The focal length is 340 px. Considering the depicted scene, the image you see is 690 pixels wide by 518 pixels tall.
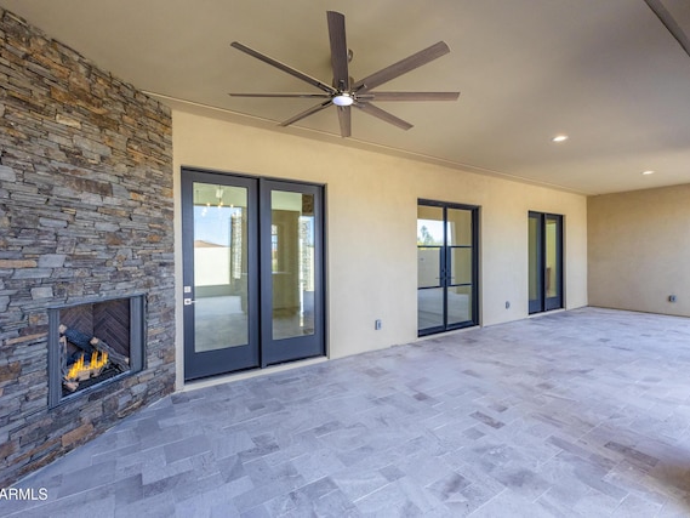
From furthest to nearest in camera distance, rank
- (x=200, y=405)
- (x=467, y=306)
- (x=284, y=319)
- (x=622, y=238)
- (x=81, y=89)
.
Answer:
(x=622, y=238) > (x=467, y=306) > (x=284, y=319) > (x=200, y=405) > (x=81, y=89)

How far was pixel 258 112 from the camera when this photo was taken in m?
3.62

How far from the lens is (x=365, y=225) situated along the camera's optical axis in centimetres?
494

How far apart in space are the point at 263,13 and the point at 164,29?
0.74m

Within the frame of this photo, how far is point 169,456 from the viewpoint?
249 cm

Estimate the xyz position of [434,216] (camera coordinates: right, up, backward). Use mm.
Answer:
(1584, 747, -5962)

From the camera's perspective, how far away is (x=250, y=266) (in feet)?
13.4

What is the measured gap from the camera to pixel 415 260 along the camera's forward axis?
550cm

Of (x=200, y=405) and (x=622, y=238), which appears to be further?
(x=622, y=238)

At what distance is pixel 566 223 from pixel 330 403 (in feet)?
25.6

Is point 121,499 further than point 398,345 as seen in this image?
No

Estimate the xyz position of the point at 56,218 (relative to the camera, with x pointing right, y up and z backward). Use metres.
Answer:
(-2.11, 0.29, -2.51)

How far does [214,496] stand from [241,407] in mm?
1191

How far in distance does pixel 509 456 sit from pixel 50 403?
331 cm

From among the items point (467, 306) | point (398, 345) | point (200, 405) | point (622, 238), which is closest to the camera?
point (200, 405)

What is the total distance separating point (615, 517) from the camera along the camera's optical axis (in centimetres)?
186

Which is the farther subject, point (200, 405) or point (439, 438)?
point (200, 405)

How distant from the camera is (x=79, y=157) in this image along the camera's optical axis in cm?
267

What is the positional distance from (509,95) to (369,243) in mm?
2508

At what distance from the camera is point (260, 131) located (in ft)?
13.3

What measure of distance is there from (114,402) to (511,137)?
524 cm

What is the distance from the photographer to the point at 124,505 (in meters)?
2.01

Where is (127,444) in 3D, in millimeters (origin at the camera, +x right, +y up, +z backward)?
(-1683, -1441, -2651)
